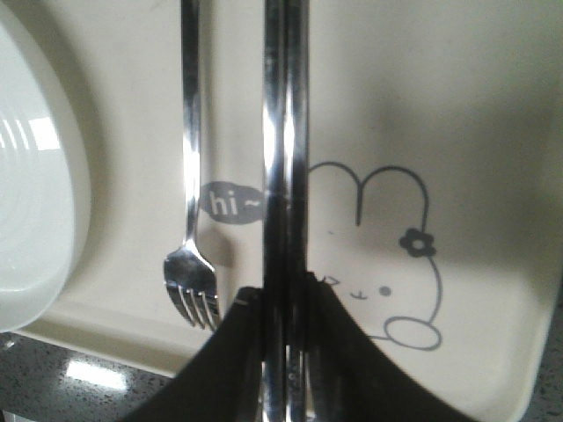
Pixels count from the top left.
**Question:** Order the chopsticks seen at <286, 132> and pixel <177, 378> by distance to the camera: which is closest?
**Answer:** Pixel <177, 378> is nearer.

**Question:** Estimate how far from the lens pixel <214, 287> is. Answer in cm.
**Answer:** The camera is 17.4 centimetres from pixel <214, 287>.

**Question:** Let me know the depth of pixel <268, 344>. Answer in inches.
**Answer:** That's 4.7 inches.

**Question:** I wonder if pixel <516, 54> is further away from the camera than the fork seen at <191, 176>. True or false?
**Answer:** false

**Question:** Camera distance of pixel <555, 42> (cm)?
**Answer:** Close to 12.1 centimetres.

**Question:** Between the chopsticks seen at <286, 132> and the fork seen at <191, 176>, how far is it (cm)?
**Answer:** Just about 7.1 centimetres.

